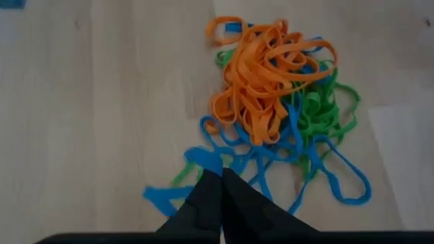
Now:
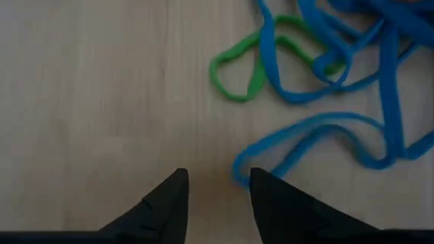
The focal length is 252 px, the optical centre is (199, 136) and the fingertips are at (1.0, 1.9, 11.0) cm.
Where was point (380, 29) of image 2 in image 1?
[254, 151]
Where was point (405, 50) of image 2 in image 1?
[267, 163]
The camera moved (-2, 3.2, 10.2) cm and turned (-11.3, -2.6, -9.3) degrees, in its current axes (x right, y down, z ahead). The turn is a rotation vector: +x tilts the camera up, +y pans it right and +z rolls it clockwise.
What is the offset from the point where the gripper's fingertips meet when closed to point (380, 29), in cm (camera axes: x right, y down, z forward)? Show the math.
In image 1: (254, 151)
Lens distortion: small
With the camera's turn undone = (254, 151) rotated by (11.3, 2.6, 9.3) degrees = (267, 111)
Parallax in x = 267 − 380 = -113 px
Pixels from centre = 267 − 199 = 68 px
Depth = (focal length × move right − pixels from centre × move ahead) / parallax = (252 × (-2) − 68 × 10.2) / (-113) = (-504 − 693.6) / (-113) = -1197.6 / (-113) = 10.6 cm
Right of the camera ≈ 7.8 cm
Down from the camera ≈ -4.6 cm
From the fingertips = (right, down, depth) − fingertips = (7.8, -4.6, 10.6) − (1.0, 1.9, 11.0) = (6.8, -6.5, -0.4) cm
Between the fingers? no
